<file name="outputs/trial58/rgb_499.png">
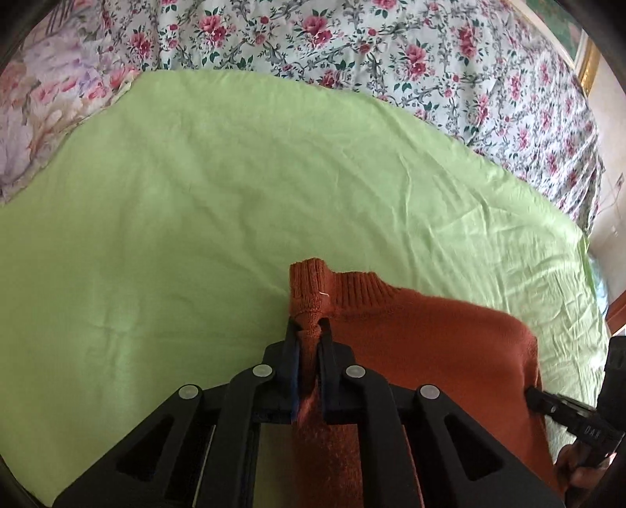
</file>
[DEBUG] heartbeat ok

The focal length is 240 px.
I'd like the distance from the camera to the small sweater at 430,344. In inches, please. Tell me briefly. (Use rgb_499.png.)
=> Depth: 5.0 inches.
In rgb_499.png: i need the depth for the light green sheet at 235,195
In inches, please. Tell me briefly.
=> Roughly 7.0 inches from the viewpoint.
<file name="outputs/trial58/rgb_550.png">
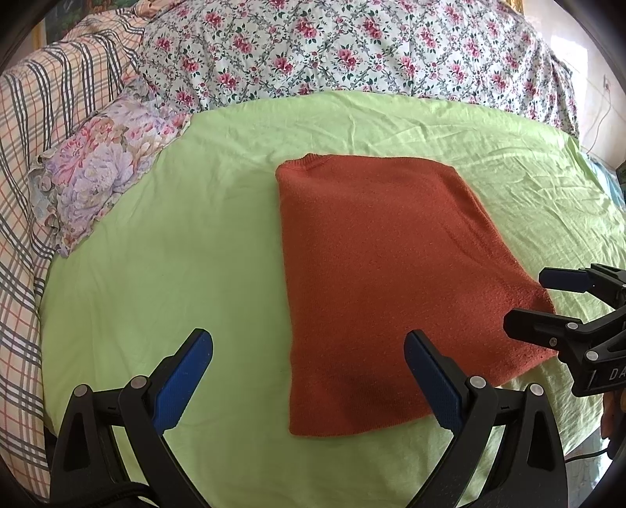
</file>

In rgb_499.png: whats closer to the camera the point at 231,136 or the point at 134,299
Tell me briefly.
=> Looks like the point at 134,299.
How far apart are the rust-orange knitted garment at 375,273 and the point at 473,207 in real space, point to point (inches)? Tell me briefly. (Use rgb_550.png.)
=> About 6.2 inches, straight-line.
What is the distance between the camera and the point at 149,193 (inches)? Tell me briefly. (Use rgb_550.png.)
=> Somewhere near 14.9 inches.
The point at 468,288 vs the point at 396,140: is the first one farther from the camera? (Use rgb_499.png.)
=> No
